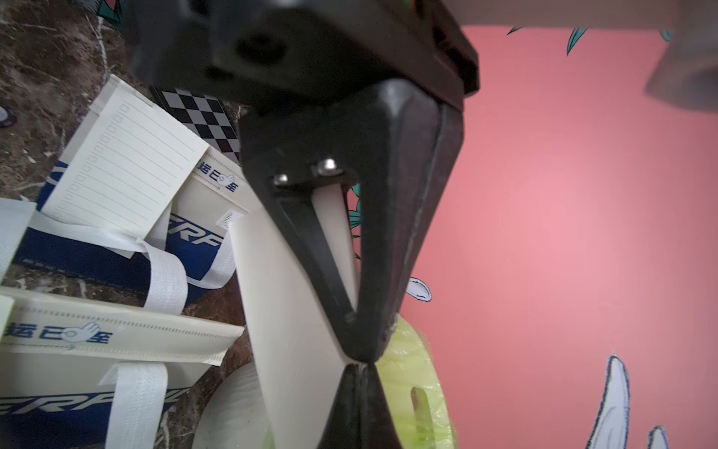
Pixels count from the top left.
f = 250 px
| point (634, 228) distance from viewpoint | 43 cm. |
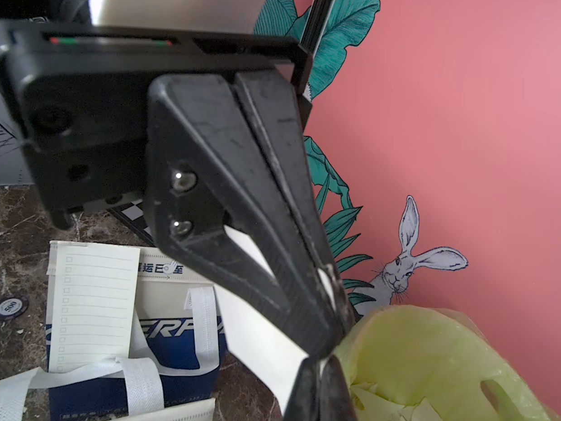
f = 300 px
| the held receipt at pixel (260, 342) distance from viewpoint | 12 cm. |
